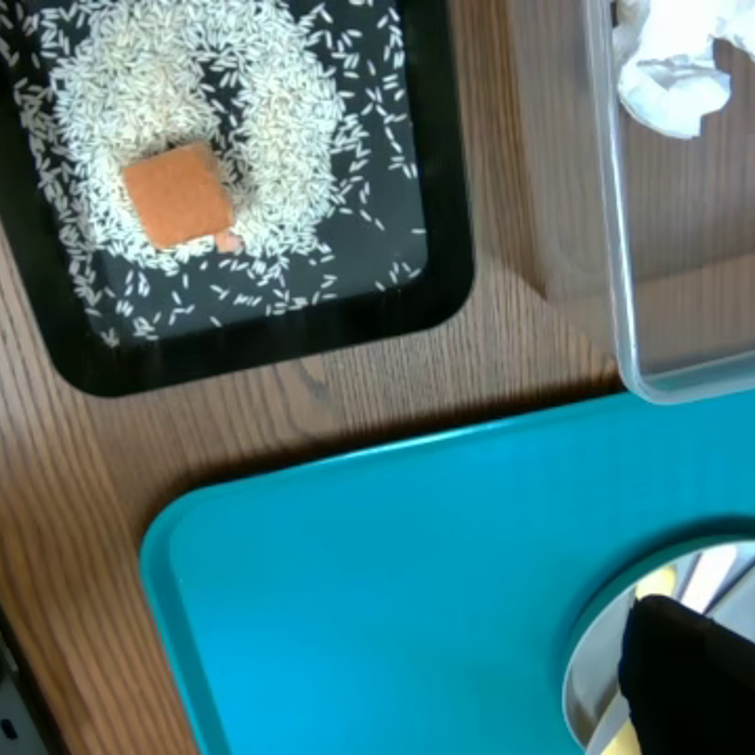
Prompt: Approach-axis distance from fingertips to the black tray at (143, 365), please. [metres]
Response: I'd say 0.22 metres.

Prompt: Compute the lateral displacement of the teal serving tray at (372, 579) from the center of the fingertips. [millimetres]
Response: It's 40 millimetres right.

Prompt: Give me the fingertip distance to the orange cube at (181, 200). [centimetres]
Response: I'd put it at 22 centimetres.

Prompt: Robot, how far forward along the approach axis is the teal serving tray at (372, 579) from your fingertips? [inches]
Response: 9 inches in the pointing direction.

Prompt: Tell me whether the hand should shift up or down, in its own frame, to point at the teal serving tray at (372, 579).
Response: Shift down.

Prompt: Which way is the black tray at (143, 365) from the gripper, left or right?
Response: Pretty sure it's left.

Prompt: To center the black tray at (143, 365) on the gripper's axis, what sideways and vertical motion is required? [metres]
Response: It's 0.08 metres left and 0.07 metres down in the gripper's frame.

